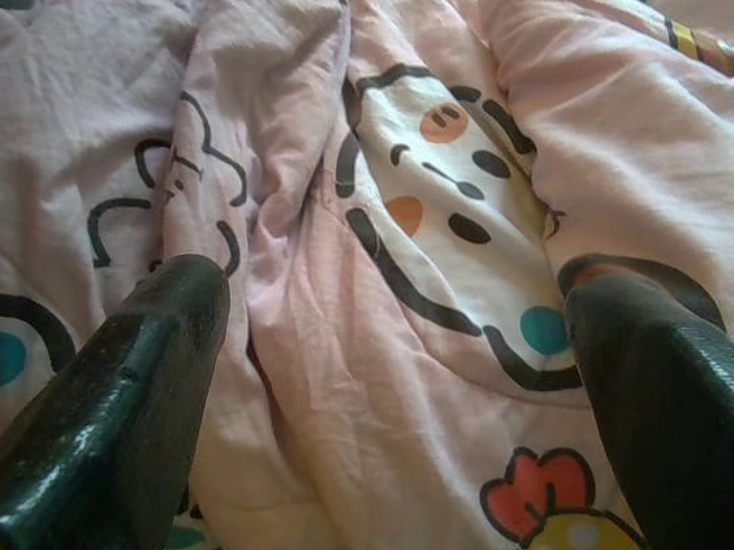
Along the camera's viewing axis, the point at (370, 120) is 30 cm out.
For the point at (601, 531) versus the point at (640, 34), closer to the camera is the point at (601, 531).
Measured from the camera, the point at (149, 366) is 7 cm away.
The point at (374, 297) appears at a camera distance of 25 cm.
